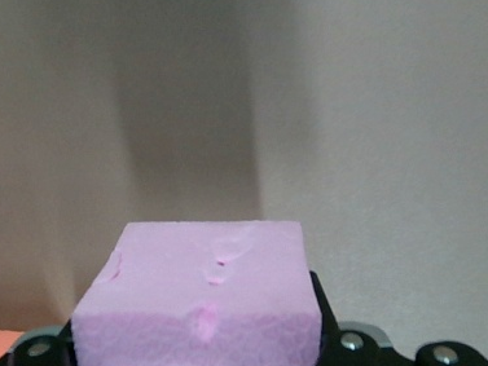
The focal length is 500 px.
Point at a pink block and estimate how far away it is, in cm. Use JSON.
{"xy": [197, 320], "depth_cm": 11.1}
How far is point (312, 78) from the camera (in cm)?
26.3
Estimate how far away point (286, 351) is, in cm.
11.2
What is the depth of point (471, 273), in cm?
25.8
